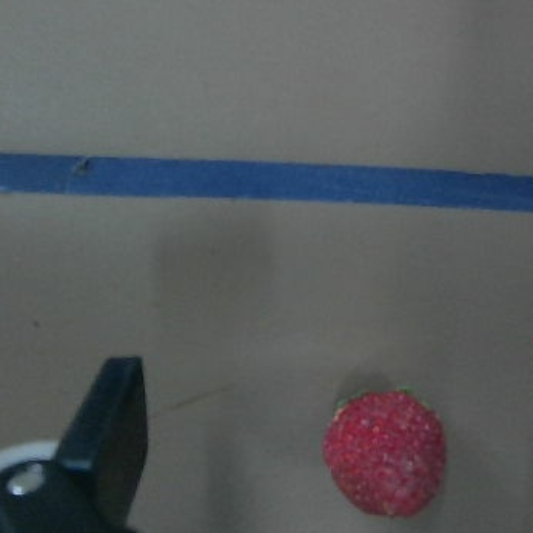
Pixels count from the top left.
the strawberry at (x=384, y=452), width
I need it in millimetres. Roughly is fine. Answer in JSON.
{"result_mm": 31}
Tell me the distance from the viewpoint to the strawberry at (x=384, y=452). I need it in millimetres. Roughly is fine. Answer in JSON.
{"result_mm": 177}
